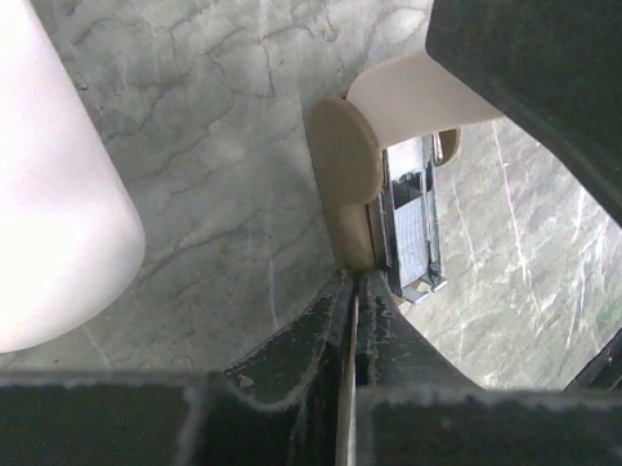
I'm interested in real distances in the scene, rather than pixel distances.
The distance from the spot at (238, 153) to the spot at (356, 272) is four centimetres.
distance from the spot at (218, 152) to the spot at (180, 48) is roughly two centimetres
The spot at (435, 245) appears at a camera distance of fifteen centimetres.
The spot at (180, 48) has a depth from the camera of twelve centimetres.
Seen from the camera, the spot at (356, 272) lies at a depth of fourteen centimetres.
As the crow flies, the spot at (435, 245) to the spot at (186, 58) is eight centimetres.
